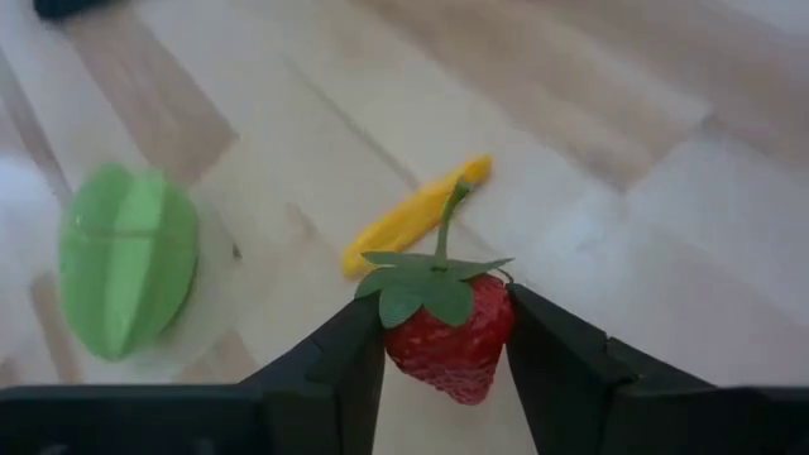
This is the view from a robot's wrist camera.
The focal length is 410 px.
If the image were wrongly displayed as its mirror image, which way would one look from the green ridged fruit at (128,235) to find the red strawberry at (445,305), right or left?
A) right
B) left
B
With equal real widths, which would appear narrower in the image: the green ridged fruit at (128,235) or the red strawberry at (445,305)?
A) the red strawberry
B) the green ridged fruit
B
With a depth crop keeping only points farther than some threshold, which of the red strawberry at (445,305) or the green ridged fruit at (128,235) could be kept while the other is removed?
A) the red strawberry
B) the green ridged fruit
B
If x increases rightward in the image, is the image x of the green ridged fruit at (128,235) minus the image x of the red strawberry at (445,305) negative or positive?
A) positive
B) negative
B
